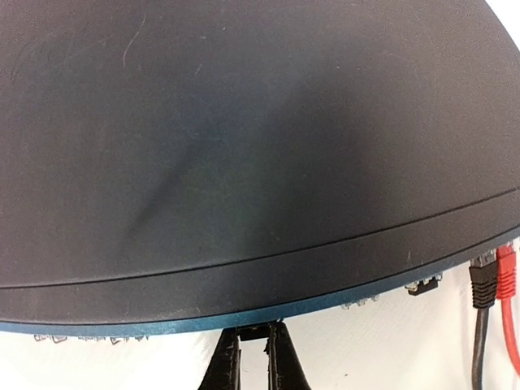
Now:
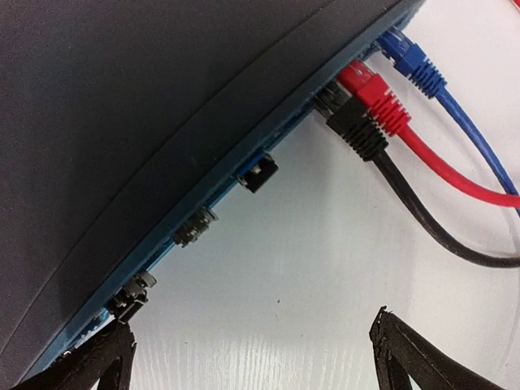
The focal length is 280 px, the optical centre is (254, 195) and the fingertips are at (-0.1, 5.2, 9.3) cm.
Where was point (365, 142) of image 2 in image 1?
[485, 296]
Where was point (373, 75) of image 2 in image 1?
[512, 252]
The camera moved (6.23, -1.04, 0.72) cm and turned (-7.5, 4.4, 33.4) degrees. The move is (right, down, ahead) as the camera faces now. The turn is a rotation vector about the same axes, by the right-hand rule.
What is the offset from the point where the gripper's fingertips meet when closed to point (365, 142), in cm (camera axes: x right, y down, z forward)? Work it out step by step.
Same point in image 1: (485, 296)
Lens distortion: too large to triangulate
Depth by eye ≈ 9.2 cm
Right of the camera ≈ 3.9 cm
Down from the camera ≈ -1.9 cm
From the fingertips = (right, down, depth) - fingertips = (3.9, -1.9, 9.2) - (-0.1, 5.2, 9.3) = (4.0, -7.1, -0.1) cm
Between the fingers? no
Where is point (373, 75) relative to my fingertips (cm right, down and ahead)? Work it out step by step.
Same point in image 1: (512, 252)
Lens distortion: too large to triangulate
Depth by eye ≈ 9.0 cm
Right of the camera ≈ 4.4 cm
Down from the camera ≈ -4.4 cm
From the fingertips = (right, down, depth) - fingertips = (4.4, -4.4, 9.0) - (-0.1, 5.2, 9.3) = (4.5, -9.6, -0.3) cm
Between the fingers? no
